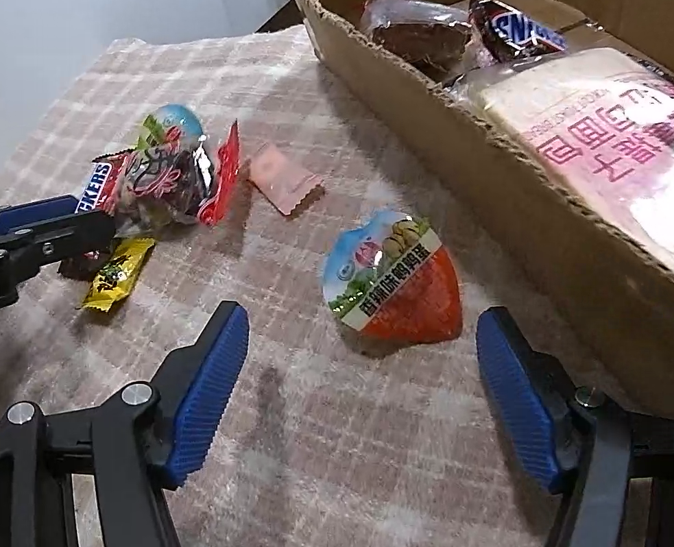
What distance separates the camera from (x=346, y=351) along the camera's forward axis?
0.460 ft

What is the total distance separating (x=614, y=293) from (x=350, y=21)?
217mm

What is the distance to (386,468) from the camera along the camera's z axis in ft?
0.384

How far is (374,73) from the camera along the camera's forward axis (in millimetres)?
141

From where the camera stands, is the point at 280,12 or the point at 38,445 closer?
the point at 38,445

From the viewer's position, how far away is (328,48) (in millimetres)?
181

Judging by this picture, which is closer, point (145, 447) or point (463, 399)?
point (145, 447)

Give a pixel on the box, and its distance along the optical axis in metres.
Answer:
(562, 208), 0.080 metres

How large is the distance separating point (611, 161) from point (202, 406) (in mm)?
120

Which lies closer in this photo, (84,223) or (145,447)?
(145,447)

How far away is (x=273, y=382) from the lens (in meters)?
0.140

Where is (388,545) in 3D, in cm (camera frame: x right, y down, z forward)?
(1.3, 8.0, 10.4)

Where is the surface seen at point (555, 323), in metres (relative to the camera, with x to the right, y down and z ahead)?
(0.071, 0.019, 0.125)

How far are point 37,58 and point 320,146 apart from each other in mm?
335

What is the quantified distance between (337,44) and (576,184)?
115mm

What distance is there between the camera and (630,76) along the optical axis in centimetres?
11.7

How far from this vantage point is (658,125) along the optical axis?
0.099m

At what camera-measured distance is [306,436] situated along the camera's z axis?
0.420ft
